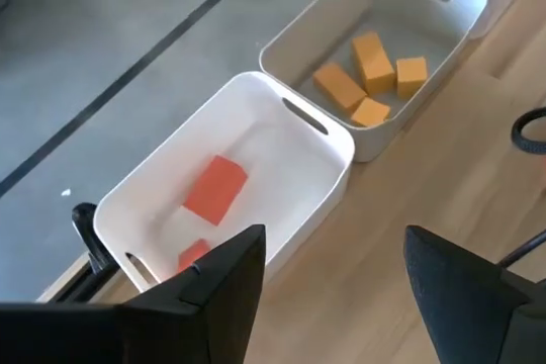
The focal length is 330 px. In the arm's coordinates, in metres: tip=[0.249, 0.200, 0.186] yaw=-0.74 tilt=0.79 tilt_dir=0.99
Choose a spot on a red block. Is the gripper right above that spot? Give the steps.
Red block: pixel (219, 183)
Where the gripper would land: (357, 298)
Gap right in the image ≈ -0.130 m
Gap up in the image ≈ 0.109 m
Image right, in the arm's axes = (cos(yaw), sin(yaw)) = (cos(-0.74), sin(-0.74)) = (0.738, -0.674)
Image up, in the arm's axes = (-sin(yaw), cos(yaw)) = (0.674, 0.738)
Move = gap right × image right + gap up × image up = -0.130 × (0.738, -0.674) + 0.109 × (0.674, 0.738) = (-0.022, 0.168) m
New position = tip + move = (0.249, 0.200) + (-0.022, 0.168) = (0.227, 0.368) m
Distance to move = √((-0.022)² + 0.168²) = 0.169 m
Lined up (within 0.02 m)? 0.169 ≥ 0.02, so no
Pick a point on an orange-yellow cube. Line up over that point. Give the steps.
Orange-yellow cube: pixel (411, 66)
Where the gripper would land: (357, 298)
Gap right in the image ≈ 0.068 m
Gap up in the image ≈ 0.223 m
Image right, in the arm's axes = (cos(yaw), sin(yaw)) = (cos(-0.74), sin(-0.74)) = (0.738, -0.674)
Image up, in the arm's axes = (-sin(yaw), cos(yaw)) = (0.674, 0.738)
Move = gap right × image right + gap up × image up = 0.068 × (0.738, -0.674) + 0.223 × (0.674, 0.738) = (0.200, 0.119) m
New position = tip + move = (0.249, 0.200) + (0.200, 0.119) = (0.449, 0.319) m
Distance to move = √(0.200² + 0.119²) = 0.233 m
Lined up to begin with (within 0.02 m)? 0.233 ≥ 0.02, so no
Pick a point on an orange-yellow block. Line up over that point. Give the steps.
Orange-yellow block: pixel (374, 67)
Where the gripper would land: (357, 298)
Gap right in the image ≈ 0.032 m
Gap up in the image ≈ 0.226 m
Image right, in the arm's axes = (cos(yaw), sin(yaw)) = (cos(-0.74), sin(-0.74)) = (0.738, -0.674)
Image up, in the arm's axes = (-sin(yaw), cos(yaw)) = (0.674, 0.738)
Move = gap right × image right + gap up × image up = 0.032 × (0.738, -0.674) + 0.226 × (0.674, 0.738) = (0.176, 0.145) m
New position = tip + move = (0.249, 0.200) + (0.176, 0.145) = (0.425, 0.345) m
Distance to move = √(0.176² + 0.145²) = 0.228 m
Lined up to begin with (within 0.02 m)? 0.228 ≥ 0.02, so no
